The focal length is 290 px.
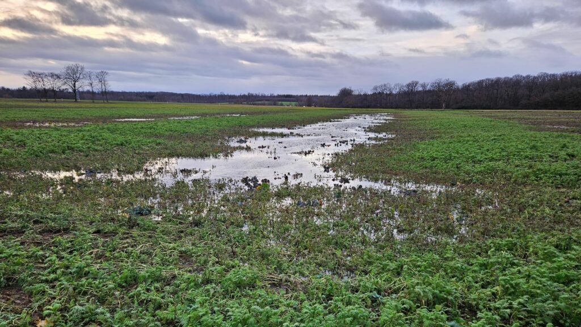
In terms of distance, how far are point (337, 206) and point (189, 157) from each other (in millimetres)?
11836

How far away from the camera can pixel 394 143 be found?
2361 centimetres

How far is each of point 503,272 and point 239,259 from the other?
516 cm

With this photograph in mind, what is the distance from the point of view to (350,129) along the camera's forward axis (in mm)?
38781

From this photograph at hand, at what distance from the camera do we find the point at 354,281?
5660mm

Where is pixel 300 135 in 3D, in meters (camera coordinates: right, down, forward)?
(1.10, -2.87, 30.34)

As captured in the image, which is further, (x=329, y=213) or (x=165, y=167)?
(x=165, y=167)

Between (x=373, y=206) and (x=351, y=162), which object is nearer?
(x=373, y=206)

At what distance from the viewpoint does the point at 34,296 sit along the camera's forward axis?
4.80 metres

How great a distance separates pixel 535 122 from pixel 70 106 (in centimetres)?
9765

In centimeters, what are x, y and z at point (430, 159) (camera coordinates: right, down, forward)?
(816, -25, 1688)

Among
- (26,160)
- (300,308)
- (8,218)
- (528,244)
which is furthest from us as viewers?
(26,160)

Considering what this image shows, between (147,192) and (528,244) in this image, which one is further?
(147,192)

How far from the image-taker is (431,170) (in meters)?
14.8

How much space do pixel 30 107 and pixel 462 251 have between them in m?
82.6

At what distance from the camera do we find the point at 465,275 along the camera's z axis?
5590mm

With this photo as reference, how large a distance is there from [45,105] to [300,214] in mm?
90209

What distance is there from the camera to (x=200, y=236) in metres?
7.49

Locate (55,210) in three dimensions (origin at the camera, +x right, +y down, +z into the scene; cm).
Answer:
(-684, 138, 845)

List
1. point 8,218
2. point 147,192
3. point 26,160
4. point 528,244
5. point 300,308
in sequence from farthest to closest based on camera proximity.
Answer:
point 26,160
point 147,192
point 8,218
point 528,244
point 300,308

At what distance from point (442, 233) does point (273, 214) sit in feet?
15.7

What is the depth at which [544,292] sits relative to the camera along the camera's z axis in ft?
14.7

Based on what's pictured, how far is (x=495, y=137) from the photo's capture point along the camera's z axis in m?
22.1
